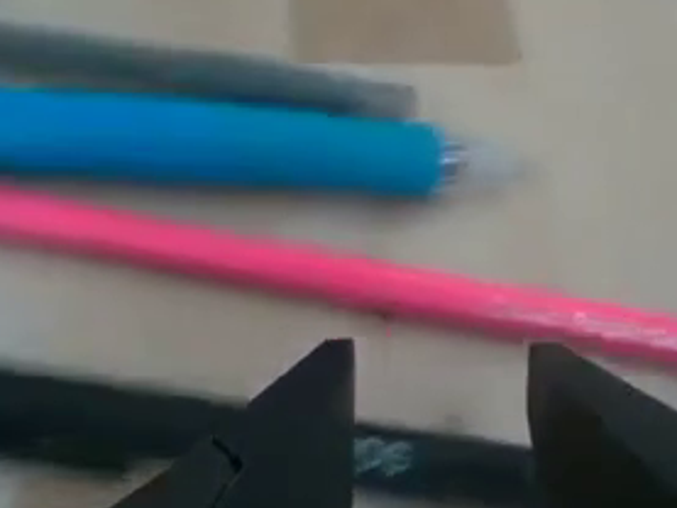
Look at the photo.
**depth of pixel 211,135**
~13 cm

**depth of pixel 40,18**
~15 cm

**depth of pixel 619,257**
~14 cm

**depth of pixel 13,462**
~12 cm

**depth of pixel 512,240**
~14 cm

**depth of pixel 152,221**
~13 cm

**What's the camera depth reading for pixel 468,137?**
~15 cm

